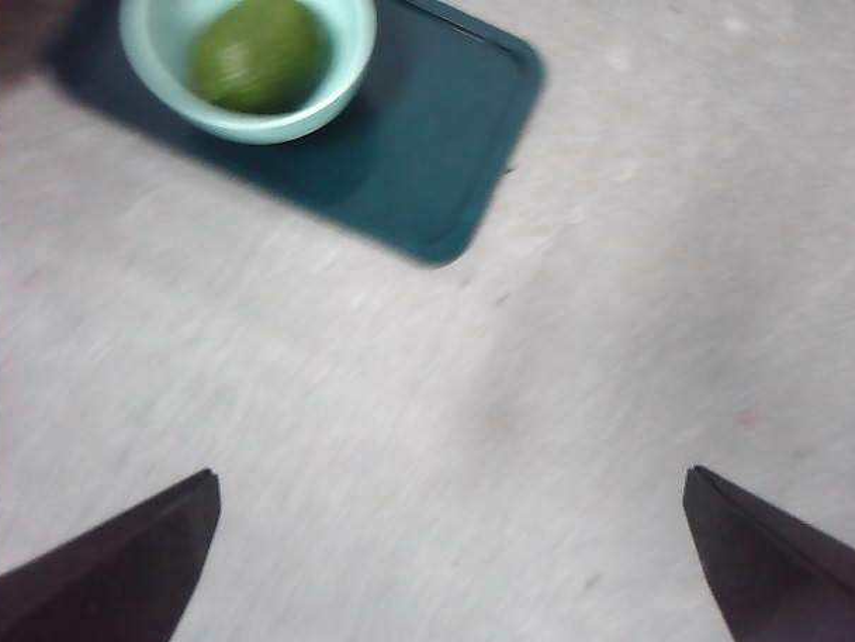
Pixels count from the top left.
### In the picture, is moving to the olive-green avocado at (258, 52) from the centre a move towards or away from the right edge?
away from

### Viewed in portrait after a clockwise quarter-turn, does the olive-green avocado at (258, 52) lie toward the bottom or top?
top

